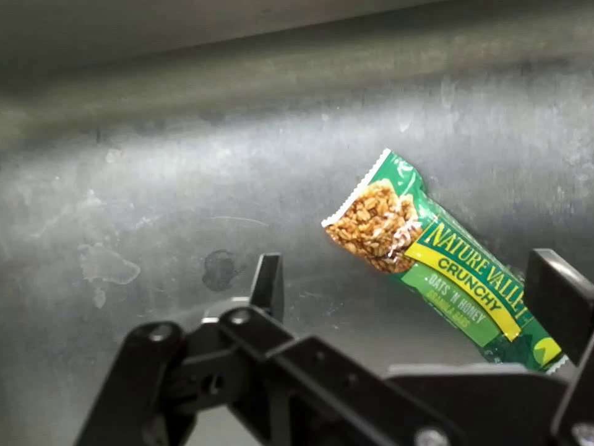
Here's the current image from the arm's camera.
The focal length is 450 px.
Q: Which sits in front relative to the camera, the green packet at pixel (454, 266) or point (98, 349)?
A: the green packet at pixel (454, 266)
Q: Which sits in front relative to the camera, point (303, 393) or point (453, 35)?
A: point (303, 393)
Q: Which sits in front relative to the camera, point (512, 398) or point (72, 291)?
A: point (512, 398)
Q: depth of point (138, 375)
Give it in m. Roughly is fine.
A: 0.09 m
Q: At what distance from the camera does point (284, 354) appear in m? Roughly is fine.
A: 0.09 m
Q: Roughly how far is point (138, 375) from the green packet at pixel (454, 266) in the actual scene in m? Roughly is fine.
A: 0.16 m
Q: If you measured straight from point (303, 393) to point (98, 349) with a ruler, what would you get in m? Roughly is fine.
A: 0.23 m
